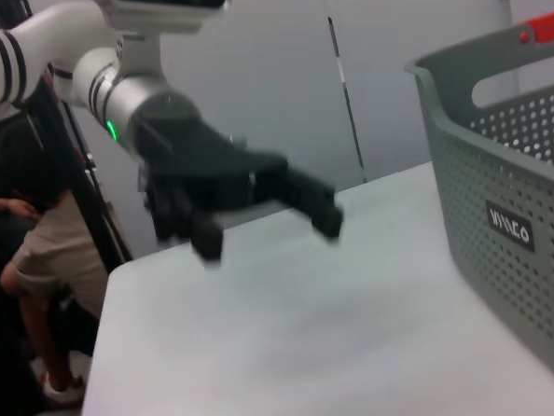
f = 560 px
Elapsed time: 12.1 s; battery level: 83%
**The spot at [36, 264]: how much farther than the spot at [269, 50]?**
0.631 meters

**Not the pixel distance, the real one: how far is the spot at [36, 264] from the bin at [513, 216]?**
1.323 meters

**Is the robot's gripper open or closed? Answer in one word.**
Open

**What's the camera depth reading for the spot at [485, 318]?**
0.453 meters

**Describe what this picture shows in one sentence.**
A robot arm with a dark gripper hovers over a white table beside a grey perforated basket, with someone seated in the background on the left.

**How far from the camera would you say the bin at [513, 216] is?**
0.364 meters

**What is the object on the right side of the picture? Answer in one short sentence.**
It is a grey plastic basket with small holes in its sides.

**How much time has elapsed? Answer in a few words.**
12.1 s

